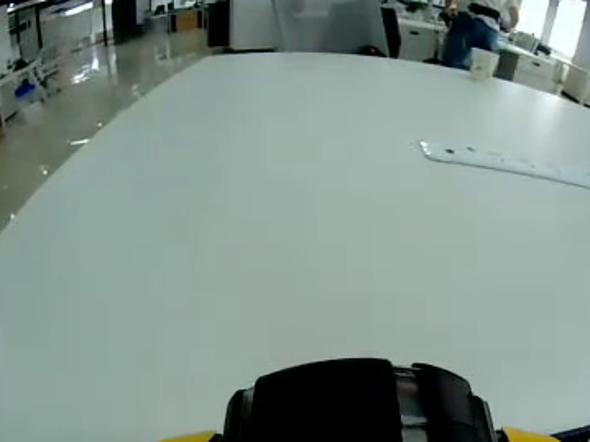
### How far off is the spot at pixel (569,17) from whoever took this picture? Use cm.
Around 365.0 cm.

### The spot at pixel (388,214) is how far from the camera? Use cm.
Around 27.3 cm.

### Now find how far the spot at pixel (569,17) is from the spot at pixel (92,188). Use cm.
Around 666.2 cm.

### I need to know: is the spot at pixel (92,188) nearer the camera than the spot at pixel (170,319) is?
No.

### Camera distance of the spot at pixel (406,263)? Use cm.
Around 22.7 cm.

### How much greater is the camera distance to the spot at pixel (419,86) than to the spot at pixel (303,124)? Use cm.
Around 19.1 cm.

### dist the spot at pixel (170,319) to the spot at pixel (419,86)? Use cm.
Around 62.7 cm.

